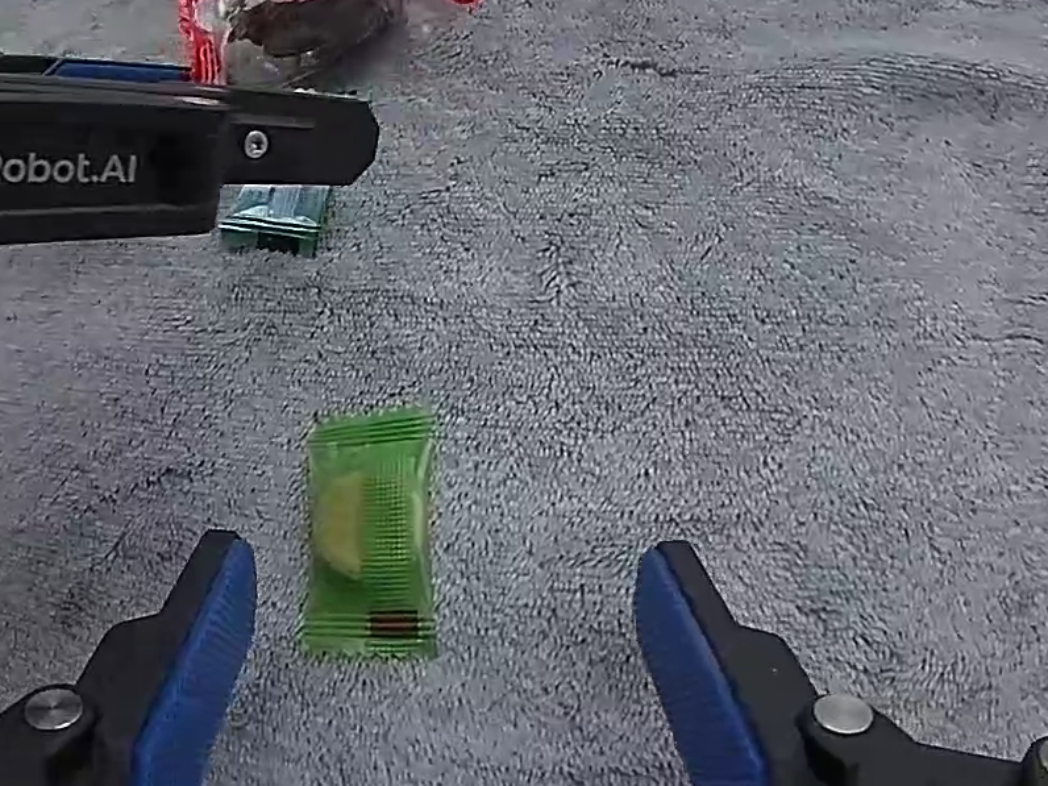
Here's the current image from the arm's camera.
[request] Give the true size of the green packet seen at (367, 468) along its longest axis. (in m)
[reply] Approximately 0.046 m.
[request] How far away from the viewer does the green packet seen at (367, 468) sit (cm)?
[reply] I'd say 15.1 cm.
